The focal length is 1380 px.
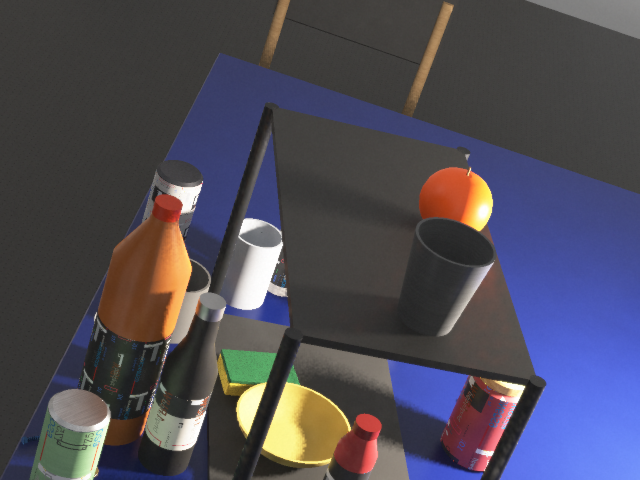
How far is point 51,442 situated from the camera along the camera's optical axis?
1440 millimetres

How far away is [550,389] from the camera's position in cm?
195.7

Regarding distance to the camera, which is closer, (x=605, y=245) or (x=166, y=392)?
(x=166, y=392)

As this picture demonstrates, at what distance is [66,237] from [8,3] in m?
1.311

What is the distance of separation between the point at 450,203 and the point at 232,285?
47.0 centimetres

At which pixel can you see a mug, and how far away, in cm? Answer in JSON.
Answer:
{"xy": [252, 264], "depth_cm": 185.7}

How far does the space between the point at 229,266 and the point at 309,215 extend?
0.394 meters

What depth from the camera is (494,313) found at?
144.7cm

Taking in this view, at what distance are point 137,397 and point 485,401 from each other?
1.410ft

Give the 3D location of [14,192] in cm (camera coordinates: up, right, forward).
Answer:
(12.4, -79.5, 360.1)

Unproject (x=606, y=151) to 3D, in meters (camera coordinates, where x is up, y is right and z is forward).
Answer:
(0.315, 1.021, 4.930)

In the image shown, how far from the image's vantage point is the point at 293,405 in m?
1.717

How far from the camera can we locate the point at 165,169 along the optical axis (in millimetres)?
1902

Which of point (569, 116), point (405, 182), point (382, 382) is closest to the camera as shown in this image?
point (405, 182)

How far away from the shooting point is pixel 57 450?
4.725ft

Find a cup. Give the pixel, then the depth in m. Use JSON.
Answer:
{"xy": [439, 278], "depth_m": 1.330}

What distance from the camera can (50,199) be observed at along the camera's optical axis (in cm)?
362.3

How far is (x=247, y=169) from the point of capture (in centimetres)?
173.2

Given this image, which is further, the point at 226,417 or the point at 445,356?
the point at 226,417
